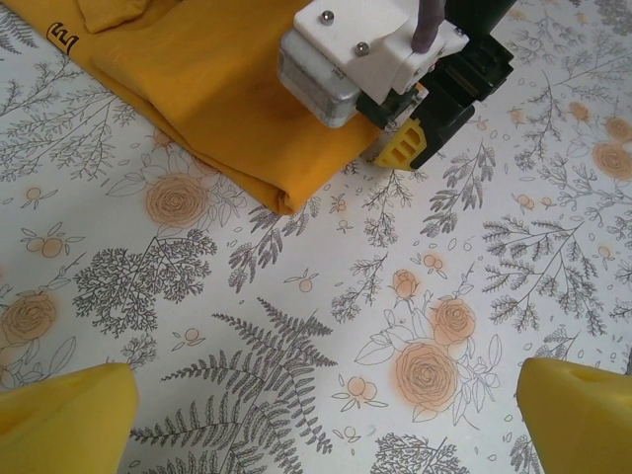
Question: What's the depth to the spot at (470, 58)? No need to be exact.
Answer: Approx. 19 cm

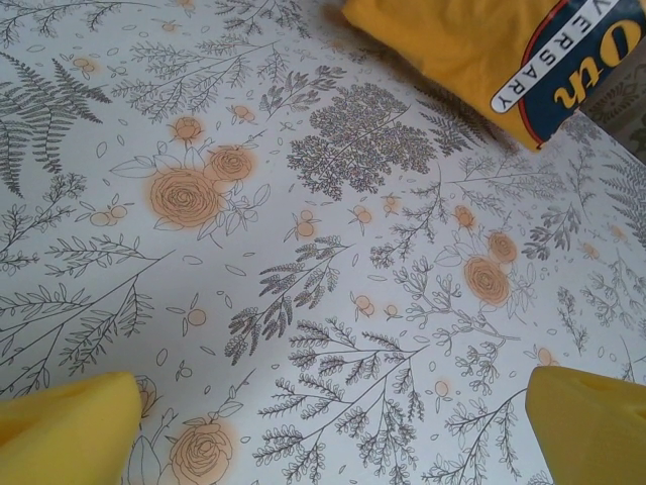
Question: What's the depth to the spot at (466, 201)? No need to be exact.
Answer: Approx. 33 cm

